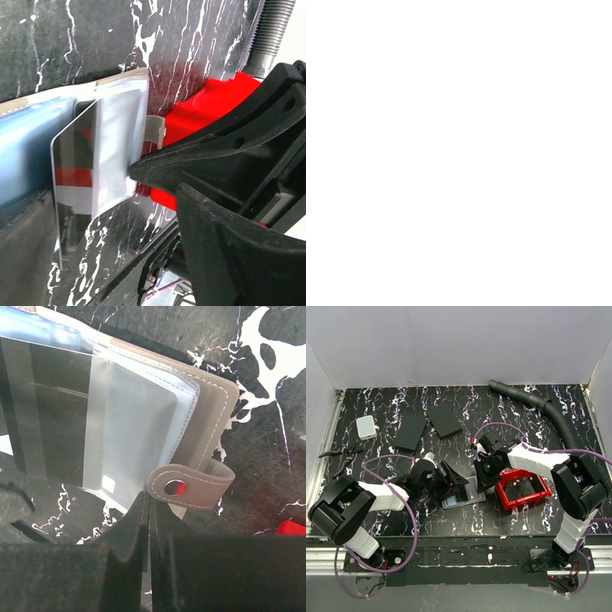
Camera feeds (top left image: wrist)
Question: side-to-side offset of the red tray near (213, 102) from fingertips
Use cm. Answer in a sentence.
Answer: Compared with the fingertips, the red tray near (213, 102) sits off to the side by 9.9 centimetres right.

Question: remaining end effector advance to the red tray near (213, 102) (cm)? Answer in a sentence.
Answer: Looking down the gripper's axis, the fingertips are behind the red tray near (213, 102) by 14.6 centimetres.

